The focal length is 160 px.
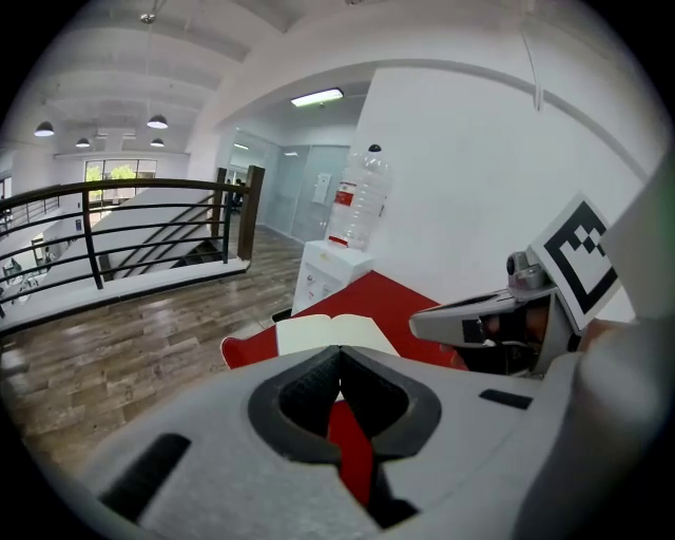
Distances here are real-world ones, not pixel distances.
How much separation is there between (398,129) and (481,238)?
0.74 metres

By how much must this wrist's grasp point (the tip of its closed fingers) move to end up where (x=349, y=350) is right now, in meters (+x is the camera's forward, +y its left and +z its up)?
(-0.011, 0.000, -0.001)

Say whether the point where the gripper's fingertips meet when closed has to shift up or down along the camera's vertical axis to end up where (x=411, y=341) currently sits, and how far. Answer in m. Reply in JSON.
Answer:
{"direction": "down", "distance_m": 0.168}

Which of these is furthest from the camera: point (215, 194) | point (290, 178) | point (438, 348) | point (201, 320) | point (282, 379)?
point (290, 178)

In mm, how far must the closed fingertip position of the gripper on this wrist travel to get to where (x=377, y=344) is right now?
312

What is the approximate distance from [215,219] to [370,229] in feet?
9.98

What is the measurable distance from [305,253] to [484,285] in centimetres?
92.9

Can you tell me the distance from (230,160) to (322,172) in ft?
7.63

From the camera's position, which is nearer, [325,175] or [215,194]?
[215,194]

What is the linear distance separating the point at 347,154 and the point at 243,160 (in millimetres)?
2827

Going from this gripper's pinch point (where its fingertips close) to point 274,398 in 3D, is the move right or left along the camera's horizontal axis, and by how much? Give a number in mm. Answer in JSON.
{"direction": "left", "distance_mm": 31}

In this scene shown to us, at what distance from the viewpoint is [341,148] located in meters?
2.96

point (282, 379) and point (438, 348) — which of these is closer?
point (282, 379)

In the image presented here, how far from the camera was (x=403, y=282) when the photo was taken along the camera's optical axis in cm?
84.6

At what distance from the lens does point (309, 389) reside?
69 millimetres

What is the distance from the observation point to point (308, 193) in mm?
3587

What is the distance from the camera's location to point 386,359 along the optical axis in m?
0.09

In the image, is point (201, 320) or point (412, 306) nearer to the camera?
point (412, 306)

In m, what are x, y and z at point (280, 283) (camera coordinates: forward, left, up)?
(1.940, 0.735, -0.182)

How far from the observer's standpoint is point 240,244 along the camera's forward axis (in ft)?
6.06

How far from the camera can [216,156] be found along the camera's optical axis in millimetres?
2670

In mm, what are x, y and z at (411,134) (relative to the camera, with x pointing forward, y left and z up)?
(674, -403, 738)

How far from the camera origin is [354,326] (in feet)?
1.35

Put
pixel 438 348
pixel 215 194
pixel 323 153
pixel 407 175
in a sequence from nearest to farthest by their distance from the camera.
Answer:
pixel 438 348
pixel 407 175
pixel 215 194
pixel 323 153

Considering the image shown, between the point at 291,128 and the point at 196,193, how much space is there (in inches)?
126.87

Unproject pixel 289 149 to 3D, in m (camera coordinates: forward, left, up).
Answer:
(3.687, 1.341, 3.302)

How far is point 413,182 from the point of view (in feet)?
2.39
